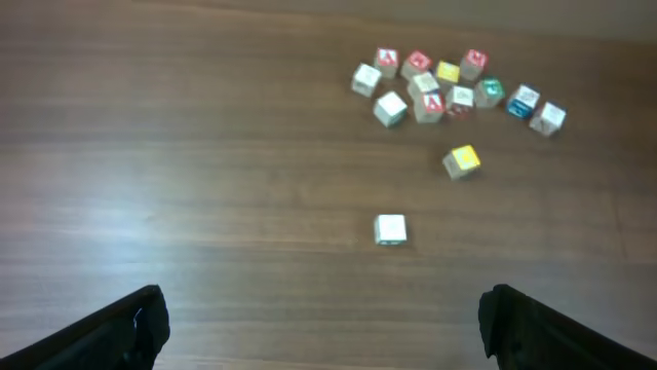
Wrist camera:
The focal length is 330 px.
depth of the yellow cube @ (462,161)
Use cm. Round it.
Roughly 44 centimetres.
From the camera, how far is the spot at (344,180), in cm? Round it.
It's 45 centimetres away.
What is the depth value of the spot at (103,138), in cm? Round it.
About 44 centimetres from the camera.
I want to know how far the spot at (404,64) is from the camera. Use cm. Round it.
Somewhere near 50 centimetres.
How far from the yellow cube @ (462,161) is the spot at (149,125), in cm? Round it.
Looks like 42 centimetres.
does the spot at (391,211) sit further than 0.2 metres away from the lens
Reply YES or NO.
YES
